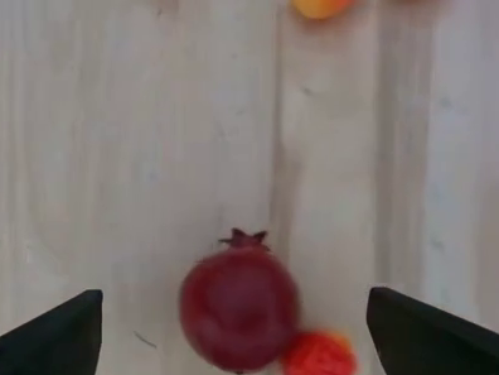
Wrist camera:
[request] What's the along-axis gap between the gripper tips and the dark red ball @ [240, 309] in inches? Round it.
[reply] 1 in
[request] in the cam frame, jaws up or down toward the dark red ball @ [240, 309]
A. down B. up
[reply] A. down
